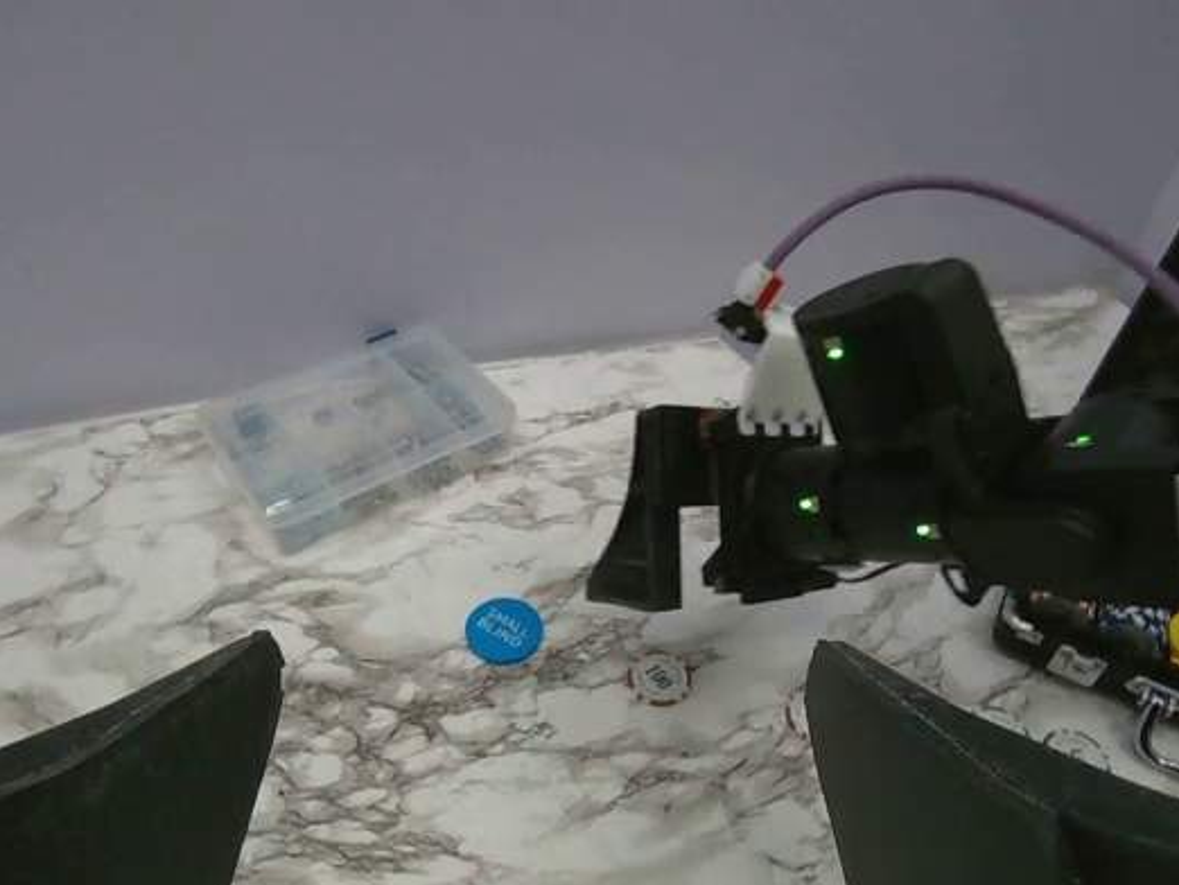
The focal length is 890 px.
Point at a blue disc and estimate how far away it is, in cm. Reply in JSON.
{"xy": [500, 631], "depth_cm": 57.3}
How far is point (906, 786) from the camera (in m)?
0.106
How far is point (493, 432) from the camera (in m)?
0.654
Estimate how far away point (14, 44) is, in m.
0.504
